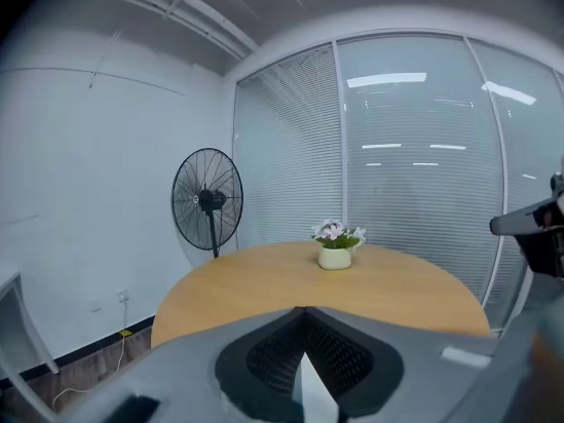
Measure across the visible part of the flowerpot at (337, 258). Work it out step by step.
True span ≈ 12.4 cm
Opposite edges: (319, 257), (351, 260)
Span in the image = √((351 - 319)² + (260 - 257)²) = 32 px
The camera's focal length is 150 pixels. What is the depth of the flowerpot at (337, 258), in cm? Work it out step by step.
Depth = focal length × true span / span in the image = 150 × 12.4 / 32 = 58.1 cm
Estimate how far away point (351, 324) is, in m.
0.078
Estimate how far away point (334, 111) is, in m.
0.925
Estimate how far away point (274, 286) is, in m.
0.436
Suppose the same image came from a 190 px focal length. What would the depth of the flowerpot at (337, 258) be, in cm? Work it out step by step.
Depth = focal length × true span / span in the image = 190 × 12.4 / 32 = 73.6 cm
